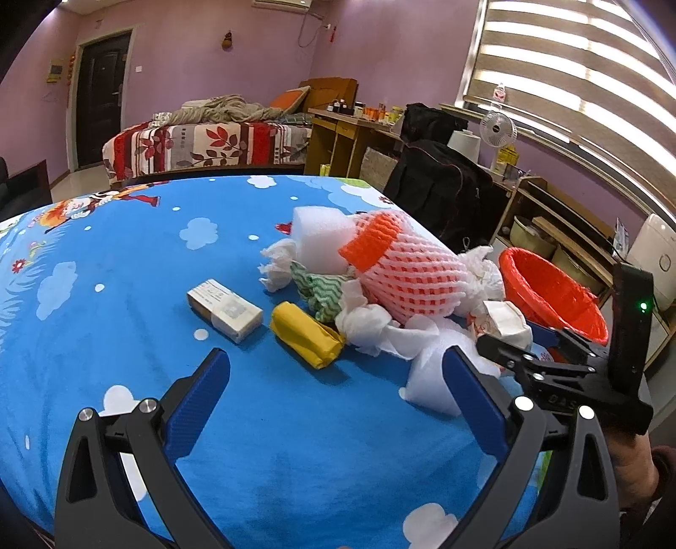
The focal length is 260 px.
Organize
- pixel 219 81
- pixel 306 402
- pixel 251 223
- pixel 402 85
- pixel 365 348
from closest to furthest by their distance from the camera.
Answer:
pixel 306 402 < pixel 365 348 < pixel 251 223 < pixel 402 85 < pixel 219 81

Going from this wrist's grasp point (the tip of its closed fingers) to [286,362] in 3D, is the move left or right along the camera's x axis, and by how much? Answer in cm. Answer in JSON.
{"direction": "left", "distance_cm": 3.9}

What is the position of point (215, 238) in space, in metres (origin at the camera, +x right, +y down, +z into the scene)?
(-0.156, -0.050, 0.306)

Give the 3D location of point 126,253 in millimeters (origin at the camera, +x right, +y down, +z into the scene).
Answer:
(-264, -31, 247)

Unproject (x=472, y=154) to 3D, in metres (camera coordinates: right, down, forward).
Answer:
(0.600, -0.546, 0.948)

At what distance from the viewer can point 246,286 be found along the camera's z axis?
25.1 centimetres

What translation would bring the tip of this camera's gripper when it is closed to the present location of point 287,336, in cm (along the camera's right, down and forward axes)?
(-3.6, 0.9, 6.0)

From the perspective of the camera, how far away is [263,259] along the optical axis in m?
0.29

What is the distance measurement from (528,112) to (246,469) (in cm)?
154.4

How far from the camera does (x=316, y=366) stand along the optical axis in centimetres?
18.0

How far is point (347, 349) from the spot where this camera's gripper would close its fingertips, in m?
0.09

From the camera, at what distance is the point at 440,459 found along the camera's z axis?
0.14 metres

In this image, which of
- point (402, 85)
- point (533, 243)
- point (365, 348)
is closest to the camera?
point (365, 348)

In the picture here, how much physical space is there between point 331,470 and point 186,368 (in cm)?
12.7

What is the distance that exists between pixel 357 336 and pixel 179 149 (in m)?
2.24

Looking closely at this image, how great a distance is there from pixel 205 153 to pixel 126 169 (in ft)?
2.41

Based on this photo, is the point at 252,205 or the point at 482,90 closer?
the point at 252,205

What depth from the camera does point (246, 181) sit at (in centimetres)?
48.7

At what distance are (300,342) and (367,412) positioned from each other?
72 mm

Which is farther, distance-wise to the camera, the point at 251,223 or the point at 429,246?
the point at 251,223

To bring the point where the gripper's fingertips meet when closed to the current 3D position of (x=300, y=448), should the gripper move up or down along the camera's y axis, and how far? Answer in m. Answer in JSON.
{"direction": "down", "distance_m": 0.076}

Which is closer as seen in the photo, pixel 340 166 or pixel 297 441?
pixel 297 441

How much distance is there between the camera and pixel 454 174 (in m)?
0.79

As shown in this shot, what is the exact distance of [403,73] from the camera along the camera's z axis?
4.745ft

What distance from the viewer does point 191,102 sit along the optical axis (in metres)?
2.13

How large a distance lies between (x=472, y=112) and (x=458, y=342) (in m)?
1.43

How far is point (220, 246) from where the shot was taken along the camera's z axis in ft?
0.97
